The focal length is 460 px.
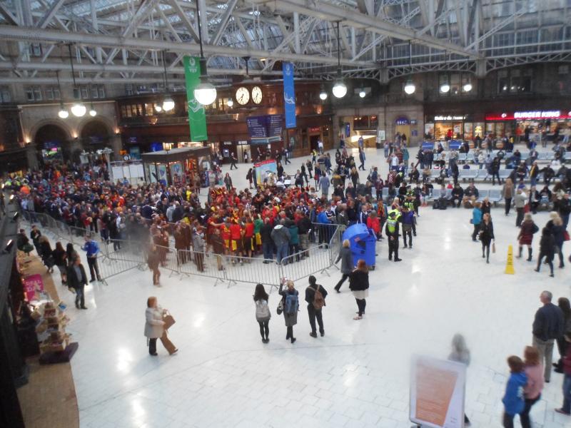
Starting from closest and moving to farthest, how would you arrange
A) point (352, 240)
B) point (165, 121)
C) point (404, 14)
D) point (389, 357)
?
point (389, 357)
point (352, 240)
point (404, 14)
point (165, 121)

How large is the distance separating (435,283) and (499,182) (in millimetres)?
12040

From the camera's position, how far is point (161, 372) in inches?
332

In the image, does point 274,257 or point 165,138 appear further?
point 165,138

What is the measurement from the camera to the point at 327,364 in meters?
8.18

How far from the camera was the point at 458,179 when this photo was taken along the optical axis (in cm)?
2241

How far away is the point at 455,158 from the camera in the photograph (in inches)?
848

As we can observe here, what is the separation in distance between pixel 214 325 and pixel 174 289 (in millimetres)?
2726

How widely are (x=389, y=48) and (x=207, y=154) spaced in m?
16.6

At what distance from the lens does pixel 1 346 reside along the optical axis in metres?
6.77

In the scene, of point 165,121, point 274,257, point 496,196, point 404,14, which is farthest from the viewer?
point 165,121

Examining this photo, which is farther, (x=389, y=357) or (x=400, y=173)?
(x=400, y=173)

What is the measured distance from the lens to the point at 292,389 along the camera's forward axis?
757 centimetres

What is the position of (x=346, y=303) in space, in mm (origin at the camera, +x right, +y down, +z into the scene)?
(1390, 2040, 10484)

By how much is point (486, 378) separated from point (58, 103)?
38851mm

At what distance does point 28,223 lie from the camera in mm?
22672

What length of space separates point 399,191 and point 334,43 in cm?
2047

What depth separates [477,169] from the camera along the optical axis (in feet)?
73.3

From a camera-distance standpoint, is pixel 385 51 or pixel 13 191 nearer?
pixel 13 191

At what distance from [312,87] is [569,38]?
18.3m

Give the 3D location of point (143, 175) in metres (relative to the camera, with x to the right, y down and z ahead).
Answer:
(-8.17, -2.24, 26.55)

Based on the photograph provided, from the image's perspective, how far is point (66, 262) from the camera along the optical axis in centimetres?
1316

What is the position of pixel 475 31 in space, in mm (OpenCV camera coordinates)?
(10639, -10240, 25750)
